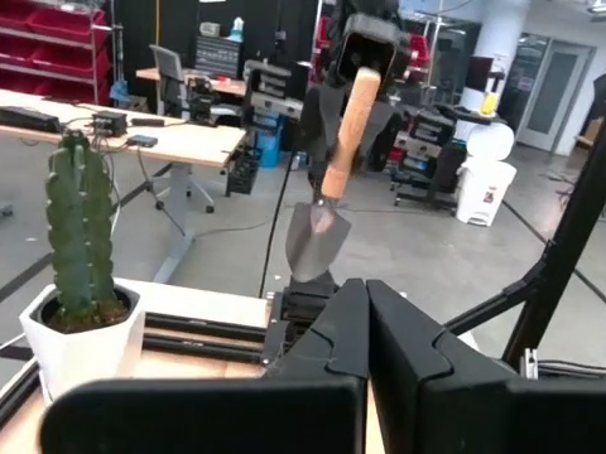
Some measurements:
Identify whichever of the wooden-handled trowel seen at (352, 133) and the surface at (467, 315) lies farther from the camera.
Answer:
I'd go with the surface at (467, 315).
Out of the surface at (89, 47) and the surface at (350, 260), which is closer in?
Answer:
The surface at (350, 260) is nearer.
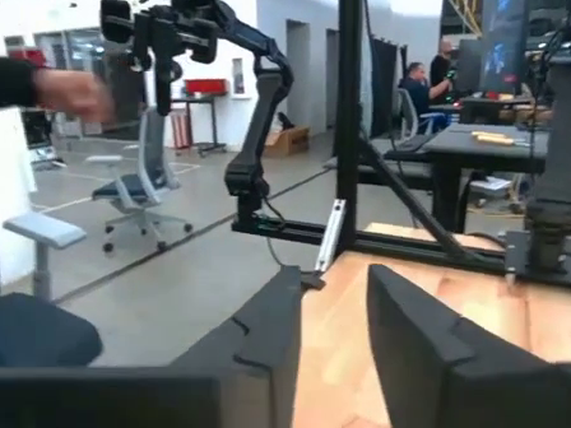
Identify whichever of the chair seen at (152, 145) and the surface at (233, 284) lies farther from the camera.
Answer:
I'd go with the chair seen at (152, 145).
Out of the surface at (40, 317) and the surface at (357, 106), which is closer in?
Answer:
The surface at (357, 106) is nearer.
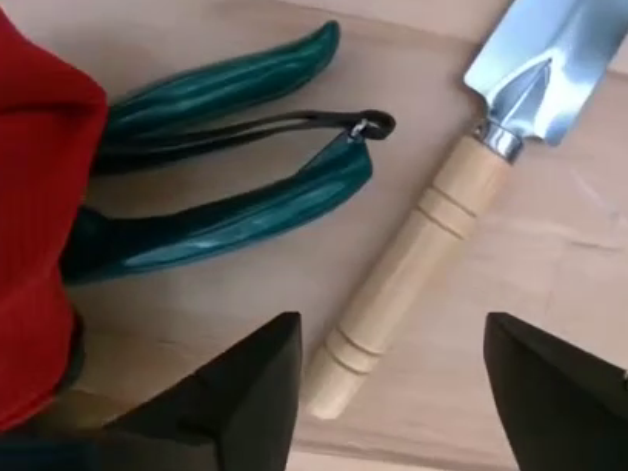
Identify whichever of the pruners seen at (240, 219) and the surface at (350, 405) lies farther from the camera.
Answer:
I'd go with the surface at (350, 405).
Out of the trowel seen at (462, 187) and the surface at (454, 328), which is closer in?
Answer:
The trowel seen at (462, 187) is nearer.
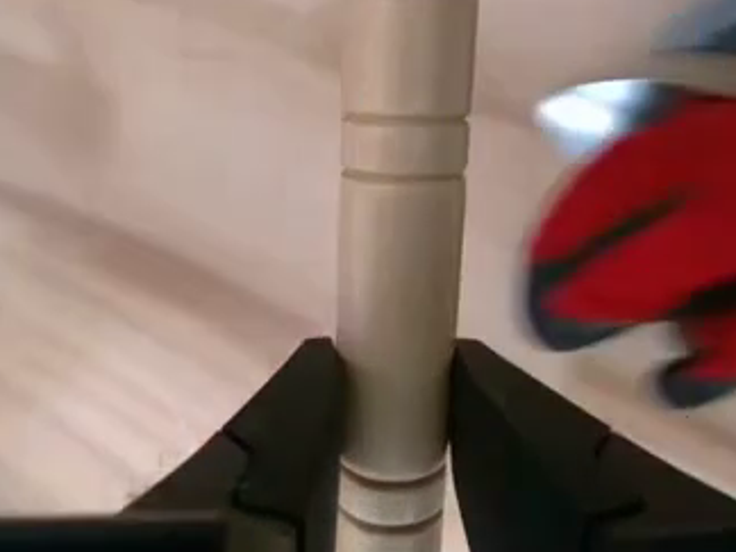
Identify whichever of the trowel seen at (405, 226) and the surface at (562, 237) lies farther from the camera.
Answer:
I'd go with the surface at (562, 237).
Out of the surface at (425, 323) and the surface at (571, 375), which is closer in?
Answer:
The surface at (425, 323) is nearer.
